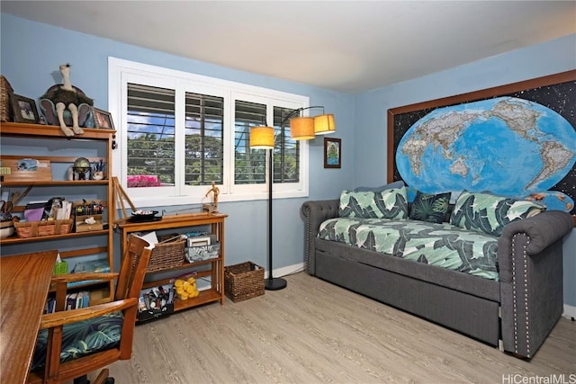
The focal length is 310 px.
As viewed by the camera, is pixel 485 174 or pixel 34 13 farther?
pixel 485 174

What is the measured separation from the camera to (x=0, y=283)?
1322 mm

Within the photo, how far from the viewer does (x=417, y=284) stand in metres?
2.64

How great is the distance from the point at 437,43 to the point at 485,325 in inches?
91.9

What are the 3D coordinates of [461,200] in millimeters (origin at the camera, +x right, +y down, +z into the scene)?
(1685, 88, 2998)

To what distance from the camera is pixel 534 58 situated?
2.82m

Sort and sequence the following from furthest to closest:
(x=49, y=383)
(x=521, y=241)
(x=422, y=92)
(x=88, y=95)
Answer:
(x=422, y=92) > (x=88, y=95) > (x=521, y=241) > (x=49, y=383)

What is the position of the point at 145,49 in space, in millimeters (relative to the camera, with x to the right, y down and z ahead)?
(-1307, -1303, 2824)

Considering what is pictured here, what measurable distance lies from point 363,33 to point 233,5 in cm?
107

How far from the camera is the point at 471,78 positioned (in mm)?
3254

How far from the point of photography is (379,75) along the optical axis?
3.60 meters

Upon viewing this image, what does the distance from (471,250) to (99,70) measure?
3.32 meters

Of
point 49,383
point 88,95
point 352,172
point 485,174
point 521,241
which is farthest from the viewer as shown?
point 352,172

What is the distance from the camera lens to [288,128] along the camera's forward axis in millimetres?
3885

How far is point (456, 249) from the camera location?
240 centimetres

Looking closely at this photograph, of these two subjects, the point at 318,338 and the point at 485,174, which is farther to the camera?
the point at 485,174

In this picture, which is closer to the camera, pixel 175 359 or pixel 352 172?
pixel 175 359

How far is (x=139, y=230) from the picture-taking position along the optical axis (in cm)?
257

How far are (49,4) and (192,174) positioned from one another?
163 cm

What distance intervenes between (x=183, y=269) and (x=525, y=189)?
3376mm

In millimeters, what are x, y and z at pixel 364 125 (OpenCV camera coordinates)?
(1084, -949, 4395)

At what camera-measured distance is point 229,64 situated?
10.6 feet

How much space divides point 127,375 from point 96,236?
1194 mm
